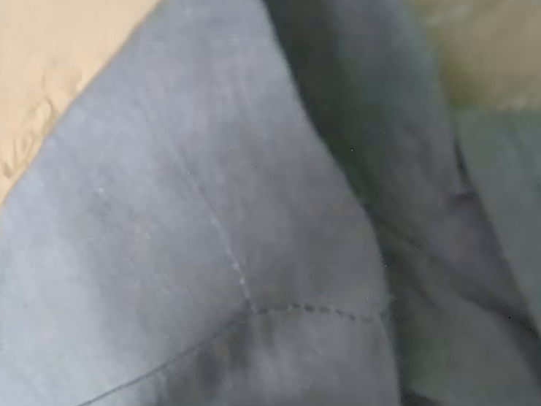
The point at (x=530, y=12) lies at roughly 8.3 cm from the camera.
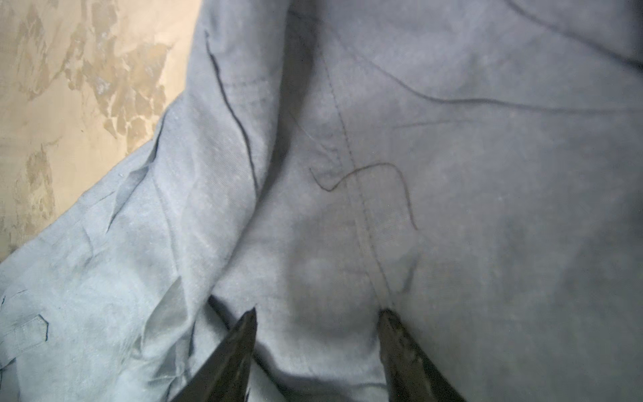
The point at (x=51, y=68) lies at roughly 23.6 cm from the camera.
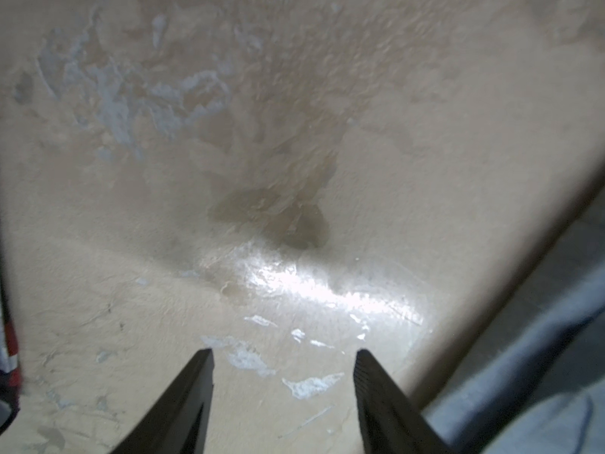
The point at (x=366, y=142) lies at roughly 9.3 cm from the camera.
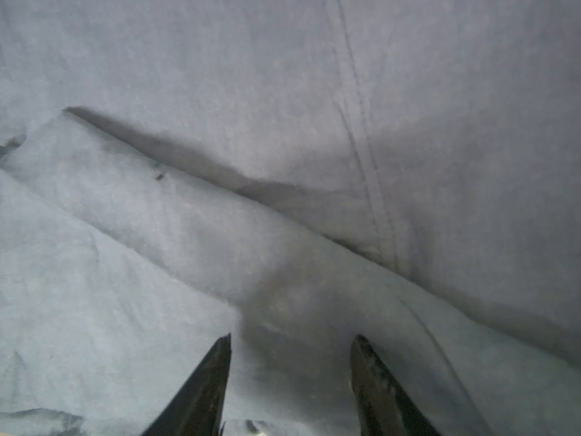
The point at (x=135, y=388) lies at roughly 13.0 cm from the camera.
